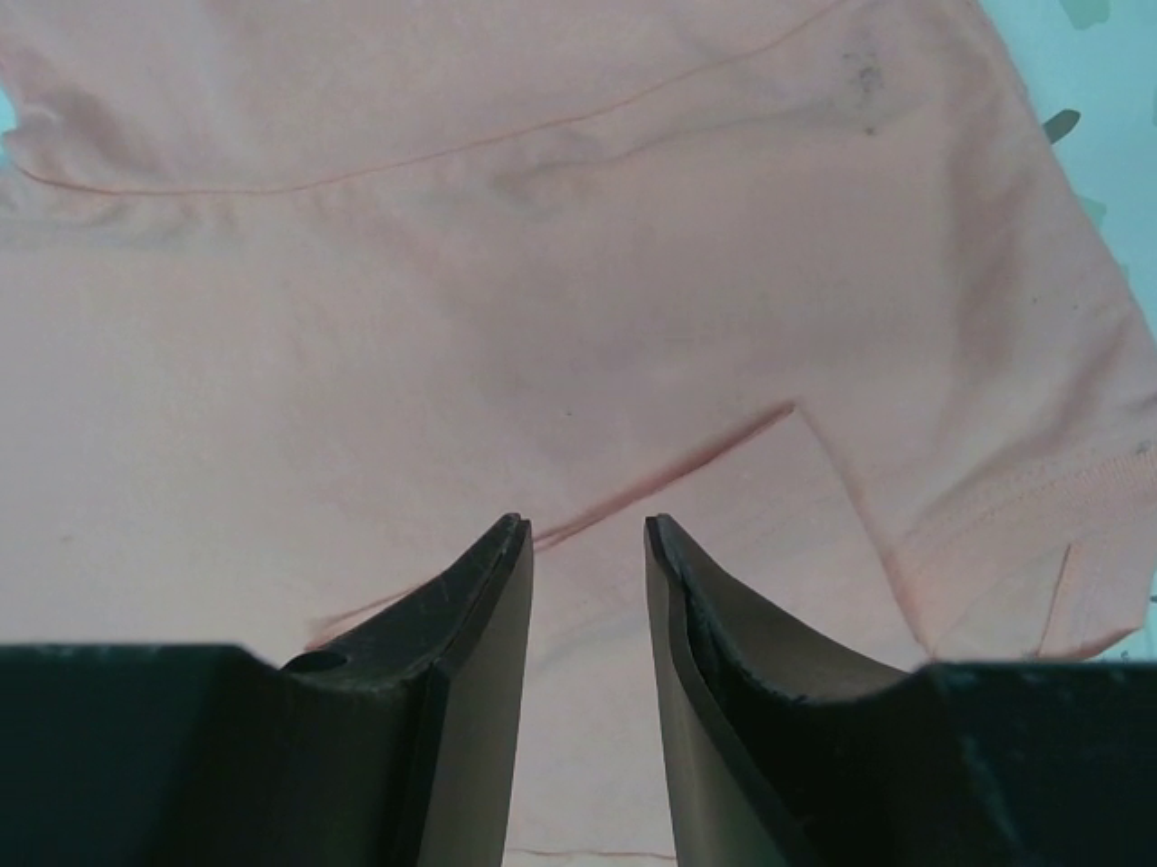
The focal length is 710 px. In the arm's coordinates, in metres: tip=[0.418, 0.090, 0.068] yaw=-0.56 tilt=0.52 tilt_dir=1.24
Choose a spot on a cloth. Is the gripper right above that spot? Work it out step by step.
Cloth: pixel (371, 275)
Spot straight below the gripper: (613, 437)
Offset right in the image ~ -0.065 m
Offset up in the image ~ 0.045 m
Image right, in the arm's axes = (cos(yaw), sin(yaw)) = (cos(-0.56), sin(-0.56)) = (0.847, -0.531)
Image up, in the arm's axes = (-sin(yaw), cos(yaw)) = (0.531, 0.847)
Move = offset right * image right + offset up * image up = -0.065 * (0.847, -0.531) + 0.045 * (0.531, 0.847) = (-0.031, 0.073) m
Goal = tip + move = (0.418, 0.090) + (-0.031, 0.073) = (0.387, 0.163) m
Length of the move = sqrt((-0.031)**2 + 0.073**2) = 0.079 m
Lined up (within 0.02 m)? 0.079 >= 0.02, so no
